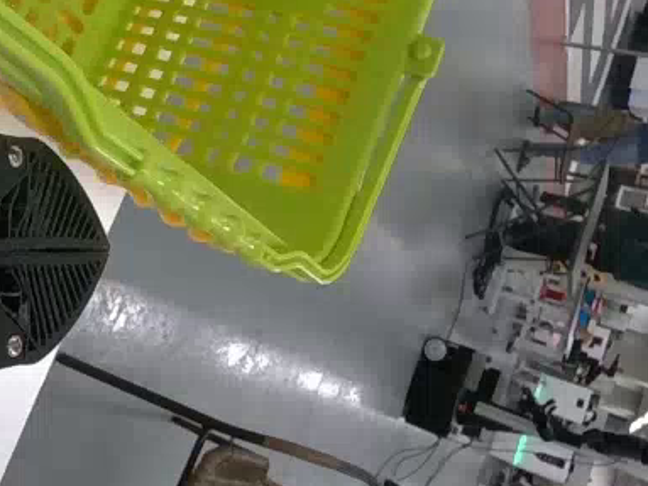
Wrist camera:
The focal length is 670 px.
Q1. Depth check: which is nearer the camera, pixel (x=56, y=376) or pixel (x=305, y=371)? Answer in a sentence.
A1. Of pixel (x=56, y=376) and pixel (x=305, y=371), the one in front from the camera's view is pixel (x=56, y=376).

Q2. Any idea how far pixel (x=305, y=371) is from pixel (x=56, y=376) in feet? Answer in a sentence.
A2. Measured point to point, pixel (x=305, y=371) and pixel (x=56, y=376) are 4.5 feet apart.

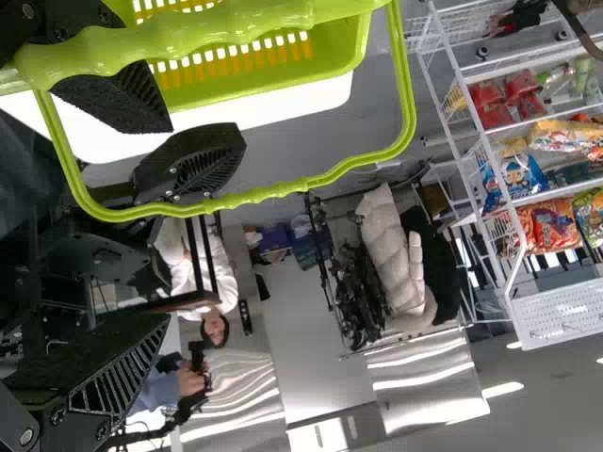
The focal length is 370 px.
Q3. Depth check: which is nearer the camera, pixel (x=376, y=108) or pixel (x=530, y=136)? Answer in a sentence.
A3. Of pixel (x=376, y=108) and pixel (x=530, y=136), the one in front from the camera's view is pixel (x=530, y=136).

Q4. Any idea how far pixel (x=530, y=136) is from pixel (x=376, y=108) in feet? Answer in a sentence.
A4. Measured point to point, pixel (x=530, y=136) and pixel (x=376, y=108) are 3.7 feet apart.

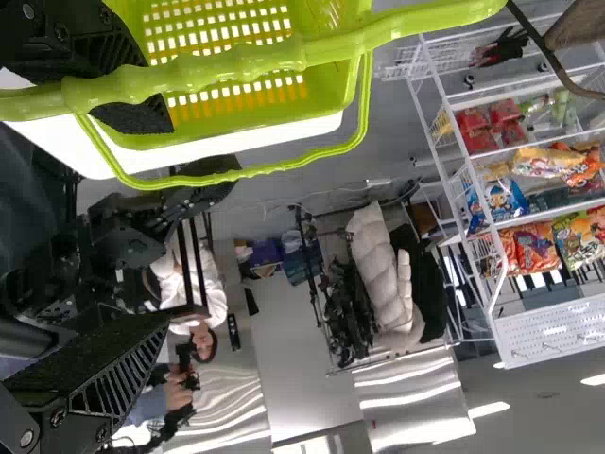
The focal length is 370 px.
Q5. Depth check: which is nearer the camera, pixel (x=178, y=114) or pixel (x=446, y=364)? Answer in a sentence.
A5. Of pixel (x=178, y=114) and pixel (x=446, y=364), the one in front from the camera's view is pixel (x=178, y=114).

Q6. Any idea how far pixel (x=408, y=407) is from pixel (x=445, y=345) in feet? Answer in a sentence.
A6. Measured point to point, pixel (x=408, y=407) and pixel (x=445, y=345) are 2.3 feet apart.

